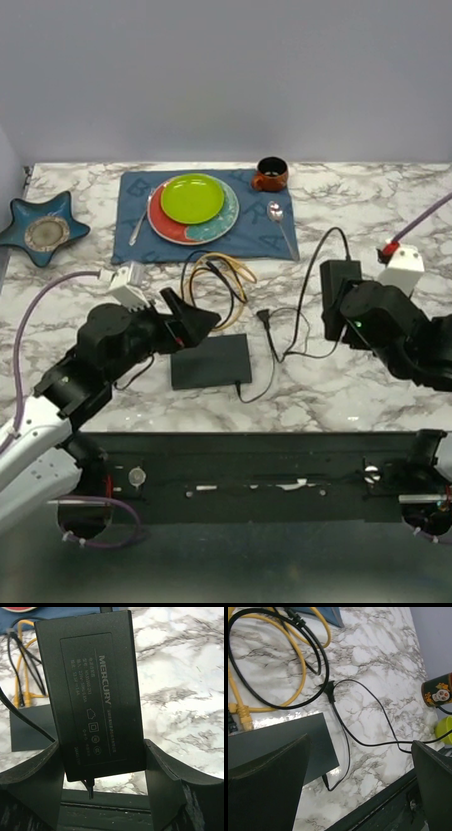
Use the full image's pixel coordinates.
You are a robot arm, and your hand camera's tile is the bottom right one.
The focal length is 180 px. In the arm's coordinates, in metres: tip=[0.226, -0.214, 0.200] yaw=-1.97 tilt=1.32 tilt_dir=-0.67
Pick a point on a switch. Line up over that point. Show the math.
Switch: pixel (273, 742)
Spot straight below the gripper: (274, 761)
Gap right in the picture ≈ -0.015 m
Gap up in the picture ≈ 0.023 m
Picture right, in the arm's axes = (cos(yaw), sin(yaw)) = (cos(-1.97), sin(-1.97)) = (-0.389, -0.921)
Picture up, in the arm's axes = (-sin(yaw), cos(yaw)) = (0.921, -0.389)
Move = gap right × picture right + gap up × picture up = -0.015 × (-0.389, -0.921) + 0.023 × (0.921, -0.389) = (0.027, 0.005) m
Target = tip + move = (0.226, -0.214) + (0.027, 0.005) = (0.253, -0.209) m
Length of the move = √(0.027² + 0.005²) = 0.027 m
Lined up to begin with (within 0.02 m)? 0.027 ≥ 0.02, so no
